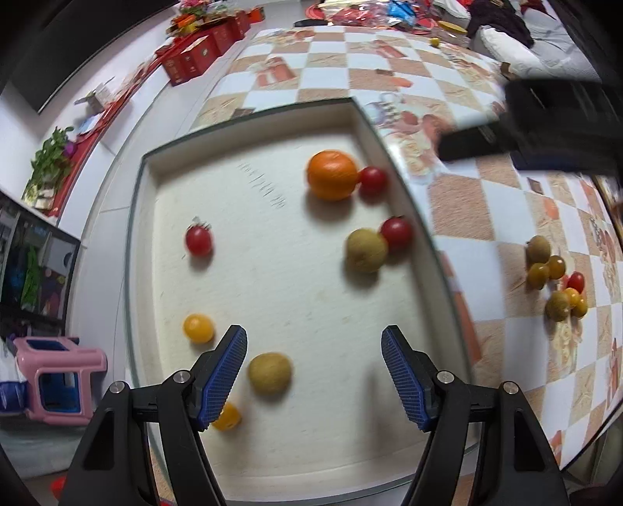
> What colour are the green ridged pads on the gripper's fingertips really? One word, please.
Blue
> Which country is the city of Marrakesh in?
Morocco
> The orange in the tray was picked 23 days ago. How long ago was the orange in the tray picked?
The orange was picked 23 days ago.
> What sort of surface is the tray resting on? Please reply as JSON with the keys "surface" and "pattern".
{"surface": "table", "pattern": "checked"}
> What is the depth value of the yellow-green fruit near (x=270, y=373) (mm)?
123 mm or so.
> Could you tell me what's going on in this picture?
A gripper with two blue-padded fingers hovers over a pale tray holding scattered small round fruits, with more fruit lying beside it and a room in the background.
